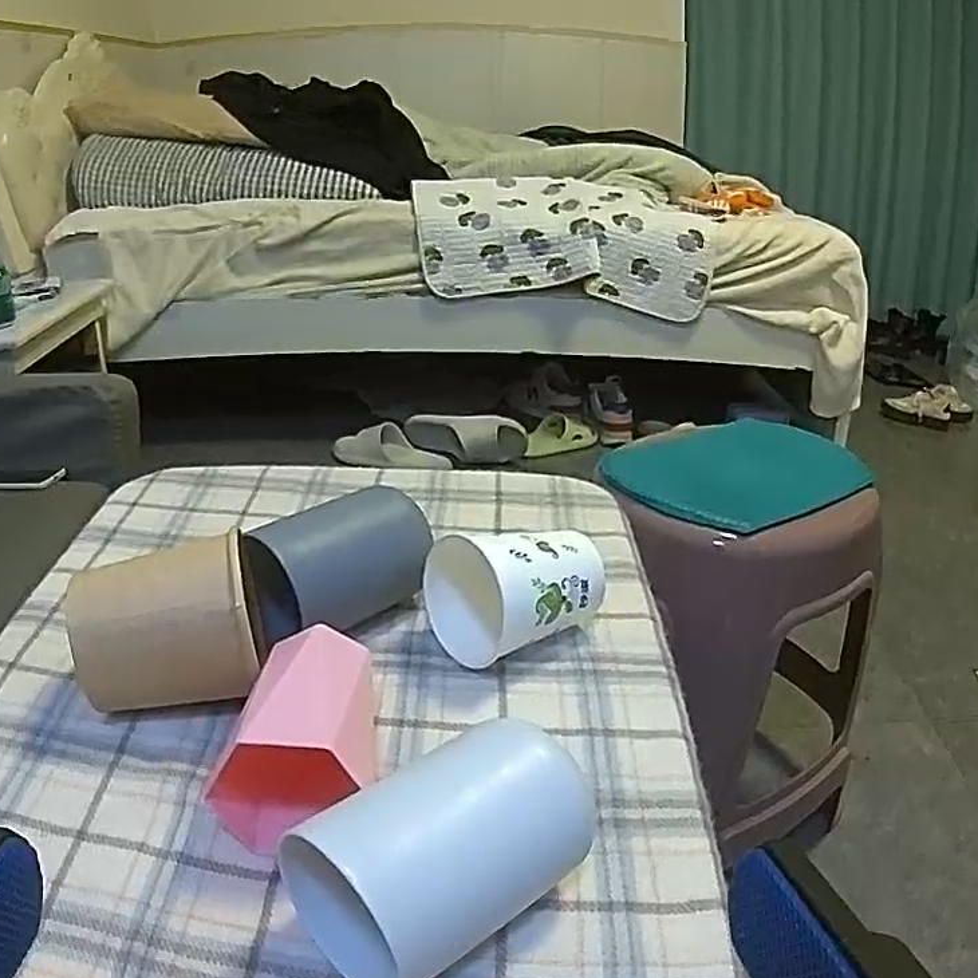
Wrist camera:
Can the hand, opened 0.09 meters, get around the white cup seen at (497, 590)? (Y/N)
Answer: Y.
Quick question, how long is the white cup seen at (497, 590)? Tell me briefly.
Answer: 0.098 meters, roughly.
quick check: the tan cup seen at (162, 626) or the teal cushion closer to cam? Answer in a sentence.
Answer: The tan cup sits closer.
